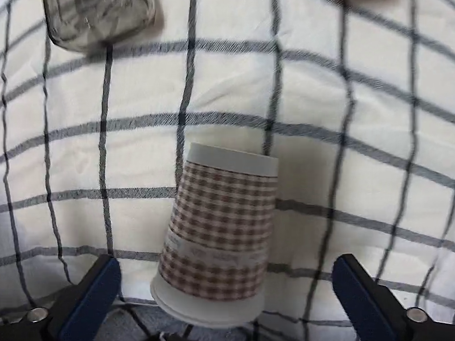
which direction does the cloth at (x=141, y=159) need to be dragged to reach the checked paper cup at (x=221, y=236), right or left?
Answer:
Right
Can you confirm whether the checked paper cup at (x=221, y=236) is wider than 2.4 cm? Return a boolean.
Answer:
True
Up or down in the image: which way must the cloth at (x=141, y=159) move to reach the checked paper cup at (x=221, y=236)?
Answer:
Down
